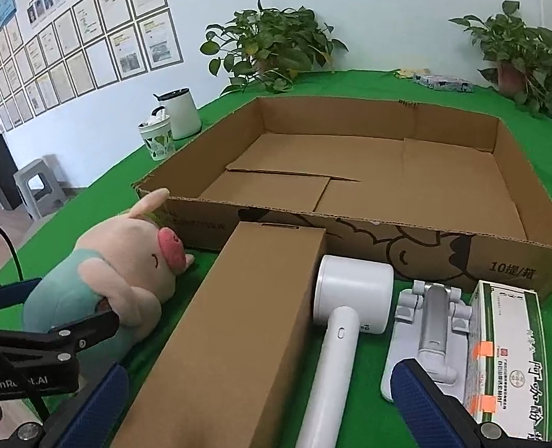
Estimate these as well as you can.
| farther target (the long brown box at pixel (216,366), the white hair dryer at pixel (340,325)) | The white hair dryer. |
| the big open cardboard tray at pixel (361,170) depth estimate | 466mm. |
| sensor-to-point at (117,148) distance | 2045mm. |
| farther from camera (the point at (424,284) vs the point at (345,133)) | The point at (345,133). |
